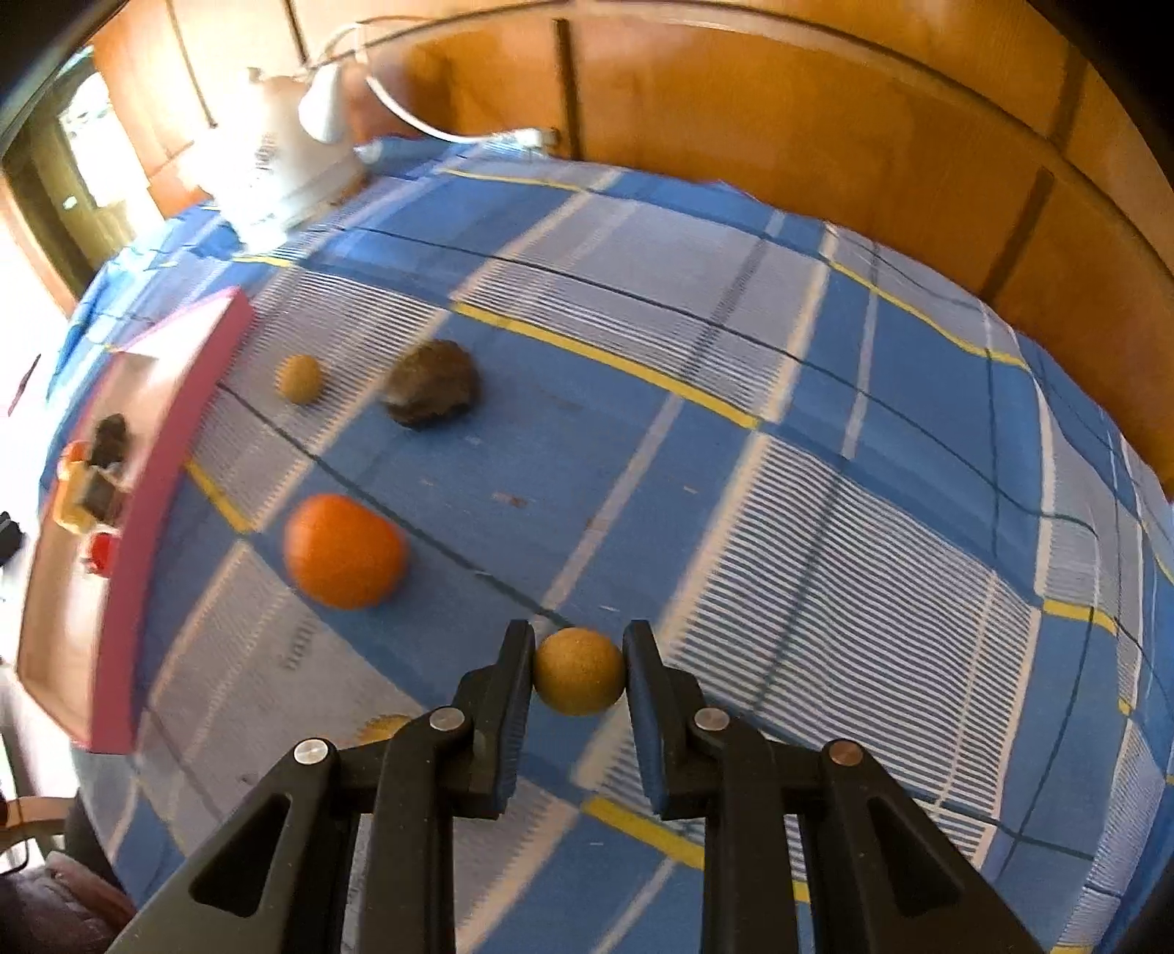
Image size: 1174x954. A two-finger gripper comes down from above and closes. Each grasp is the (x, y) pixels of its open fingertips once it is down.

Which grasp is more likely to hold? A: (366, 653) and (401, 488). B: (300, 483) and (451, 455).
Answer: A

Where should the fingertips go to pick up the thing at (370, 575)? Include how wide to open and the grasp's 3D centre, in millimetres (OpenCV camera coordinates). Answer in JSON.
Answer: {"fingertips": [[318, 633], [401, 500]], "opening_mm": 60, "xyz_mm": [-80, 20, 150]}

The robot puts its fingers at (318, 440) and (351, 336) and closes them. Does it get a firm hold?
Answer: No

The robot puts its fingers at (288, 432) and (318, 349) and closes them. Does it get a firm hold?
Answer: Yes

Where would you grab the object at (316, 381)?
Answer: [[273, 417], [340, 357]]

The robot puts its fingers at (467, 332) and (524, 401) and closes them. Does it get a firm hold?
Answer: No

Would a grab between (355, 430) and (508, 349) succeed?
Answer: Yes

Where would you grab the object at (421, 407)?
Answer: [[377, 366], [506, 429]]

